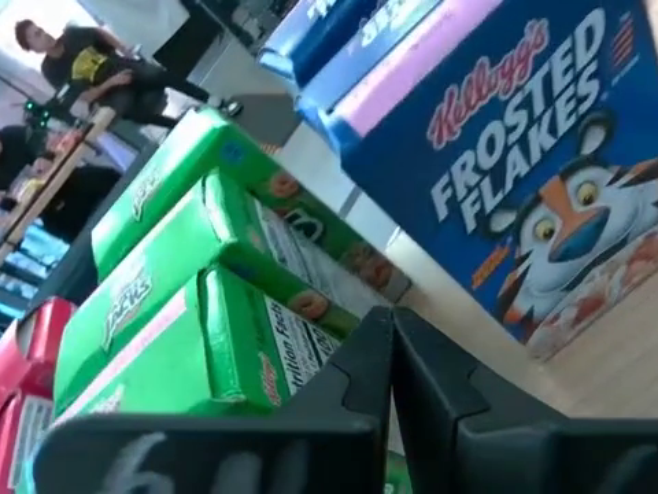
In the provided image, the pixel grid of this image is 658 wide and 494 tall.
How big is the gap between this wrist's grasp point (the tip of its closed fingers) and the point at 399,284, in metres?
0.11

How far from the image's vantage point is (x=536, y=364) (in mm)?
162

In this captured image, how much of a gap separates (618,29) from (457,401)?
0.09m

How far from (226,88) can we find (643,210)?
396.4 cm

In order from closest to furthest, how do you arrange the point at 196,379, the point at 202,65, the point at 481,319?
the point at 196,379 < the point at 481,319 < the point at 202,65

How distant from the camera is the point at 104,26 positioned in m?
2.81

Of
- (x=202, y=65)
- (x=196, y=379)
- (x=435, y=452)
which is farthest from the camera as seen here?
(x=202, y=65)

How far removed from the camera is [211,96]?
12.234ft

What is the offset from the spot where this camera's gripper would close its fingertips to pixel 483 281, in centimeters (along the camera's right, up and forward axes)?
(2.7, 1.0, 1.5)

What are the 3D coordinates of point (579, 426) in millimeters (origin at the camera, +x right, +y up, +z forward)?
(20, -14, 34)

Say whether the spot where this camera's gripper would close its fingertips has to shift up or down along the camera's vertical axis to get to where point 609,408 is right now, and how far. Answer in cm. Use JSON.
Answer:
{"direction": "down", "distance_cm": 3.3}

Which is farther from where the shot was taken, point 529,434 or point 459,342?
point 459,342

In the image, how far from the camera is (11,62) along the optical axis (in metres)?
2.59

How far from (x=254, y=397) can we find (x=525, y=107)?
0.275ft

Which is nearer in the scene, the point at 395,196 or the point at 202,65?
the point at 395,196

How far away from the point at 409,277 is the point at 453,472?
0.17 m

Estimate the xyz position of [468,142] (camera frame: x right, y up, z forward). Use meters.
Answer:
(0.031, 0.023, 0.096)

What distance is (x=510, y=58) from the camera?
0.09m

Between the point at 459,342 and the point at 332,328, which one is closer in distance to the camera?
the point at 332,328

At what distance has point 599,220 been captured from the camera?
0.12 m

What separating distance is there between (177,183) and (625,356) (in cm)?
16.2

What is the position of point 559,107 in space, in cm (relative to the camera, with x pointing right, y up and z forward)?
(5.3, 3.2, 9.8)

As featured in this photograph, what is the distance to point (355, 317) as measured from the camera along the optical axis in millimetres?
142

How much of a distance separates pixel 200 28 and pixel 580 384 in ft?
13.00

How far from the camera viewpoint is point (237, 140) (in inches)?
6.20

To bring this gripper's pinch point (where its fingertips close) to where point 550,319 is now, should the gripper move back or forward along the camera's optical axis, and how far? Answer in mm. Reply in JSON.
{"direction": "forward", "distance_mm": 35}

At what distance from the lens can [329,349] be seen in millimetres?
130
